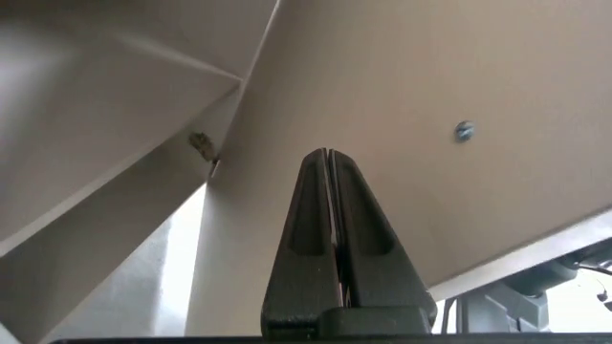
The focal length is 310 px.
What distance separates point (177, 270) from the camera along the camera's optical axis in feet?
2.244

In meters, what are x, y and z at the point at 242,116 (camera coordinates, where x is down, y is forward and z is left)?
(-0.099, 0.510, 0.102)

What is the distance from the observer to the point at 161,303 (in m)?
0.635

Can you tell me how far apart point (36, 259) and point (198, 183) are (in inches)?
10.65

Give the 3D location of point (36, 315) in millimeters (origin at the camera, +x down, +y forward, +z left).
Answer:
(180, 398, 346)

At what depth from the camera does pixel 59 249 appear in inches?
17.97

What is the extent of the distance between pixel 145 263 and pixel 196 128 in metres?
0.318

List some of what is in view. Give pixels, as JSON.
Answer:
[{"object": "screw", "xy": [463, 129]}]

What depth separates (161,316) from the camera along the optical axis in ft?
2.046

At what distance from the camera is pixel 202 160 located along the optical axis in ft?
1.942

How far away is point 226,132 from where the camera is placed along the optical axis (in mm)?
545

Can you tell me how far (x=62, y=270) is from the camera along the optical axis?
0.439 m

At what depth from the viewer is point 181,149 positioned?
1.994ft
